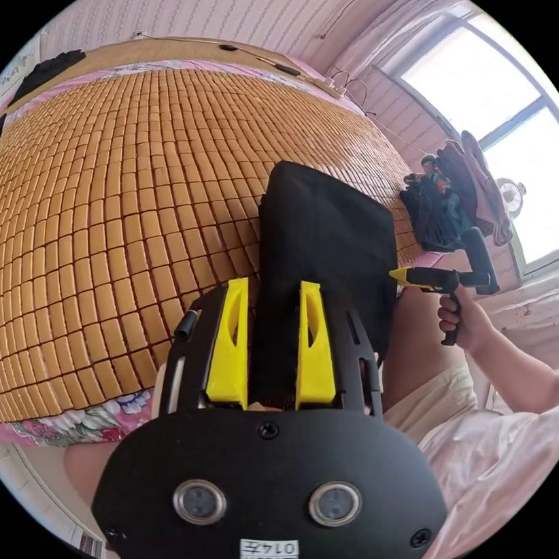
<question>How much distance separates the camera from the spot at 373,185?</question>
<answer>Somewhere near 47.9 centimetres.</answer>
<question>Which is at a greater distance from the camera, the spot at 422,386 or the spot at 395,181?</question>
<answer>the spot at 395,181</answer>
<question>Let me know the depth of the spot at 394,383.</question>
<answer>Roughly 29.8 centimetres from the viewpoint.</answer>
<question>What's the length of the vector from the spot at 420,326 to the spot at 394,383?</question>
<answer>Close to 12.7 centimetres.</answer>
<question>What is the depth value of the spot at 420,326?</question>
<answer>Around 32.1 centimetres.</answer>
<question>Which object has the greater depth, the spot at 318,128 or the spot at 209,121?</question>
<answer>I'd go with the spot at 318,128.</answer>
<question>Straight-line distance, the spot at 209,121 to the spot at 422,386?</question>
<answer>Close to 64.6 centimetres.</answer>
